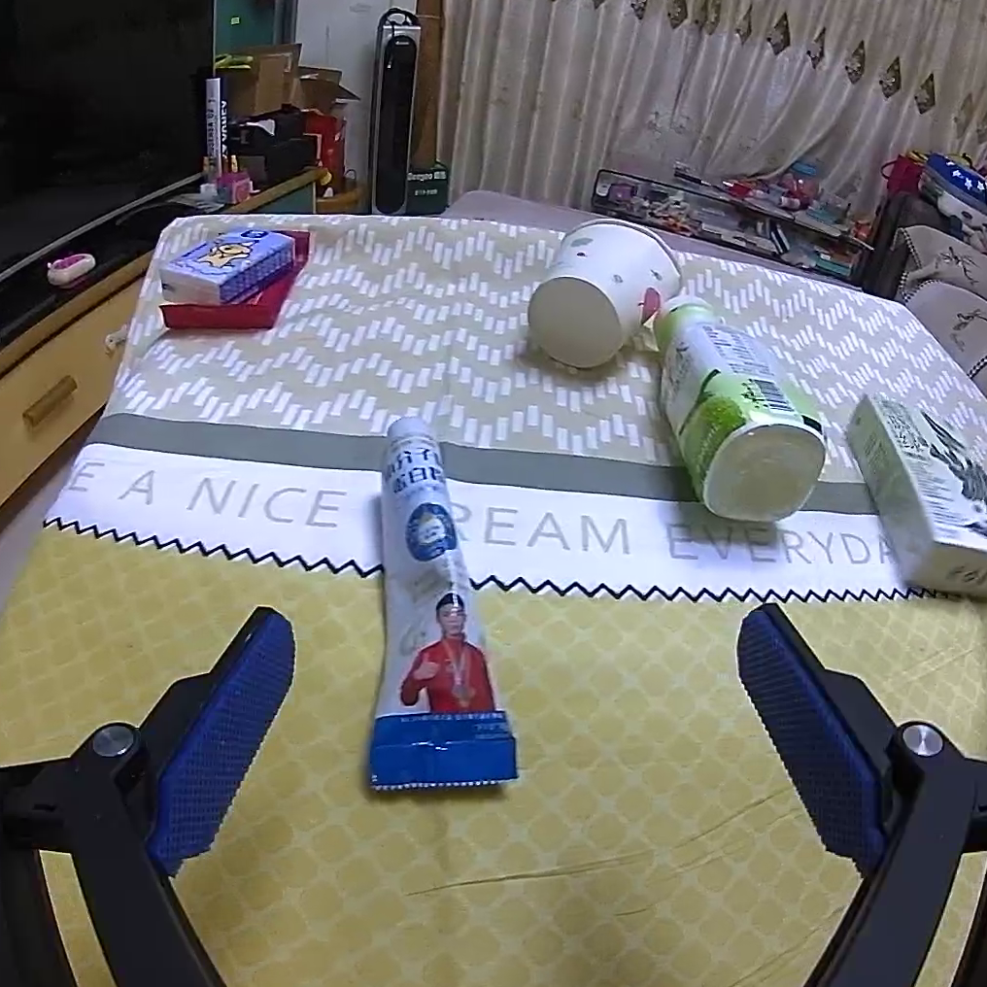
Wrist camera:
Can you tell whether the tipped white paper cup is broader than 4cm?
Yes

